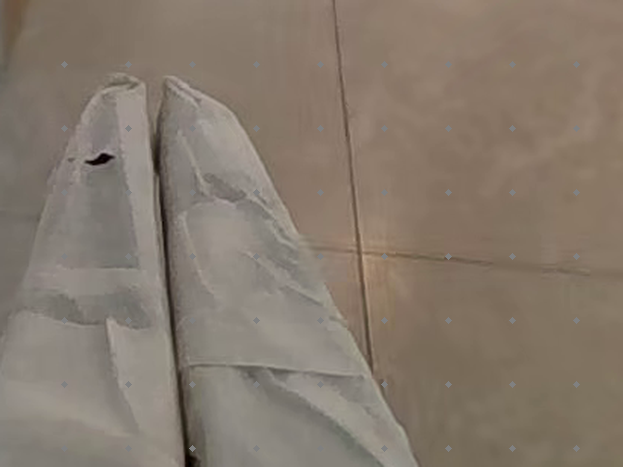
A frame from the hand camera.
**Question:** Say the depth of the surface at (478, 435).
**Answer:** 36.1 inches.

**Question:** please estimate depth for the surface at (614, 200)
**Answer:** 45.6 inches.

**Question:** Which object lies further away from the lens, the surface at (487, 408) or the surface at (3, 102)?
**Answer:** The surface at (3, 102).

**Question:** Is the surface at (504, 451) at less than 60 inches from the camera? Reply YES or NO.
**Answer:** YES.

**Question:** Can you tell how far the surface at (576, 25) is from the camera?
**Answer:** 54.5 inches.

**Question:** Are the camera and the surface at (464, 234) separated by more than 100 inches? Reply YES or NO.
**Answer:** NO.

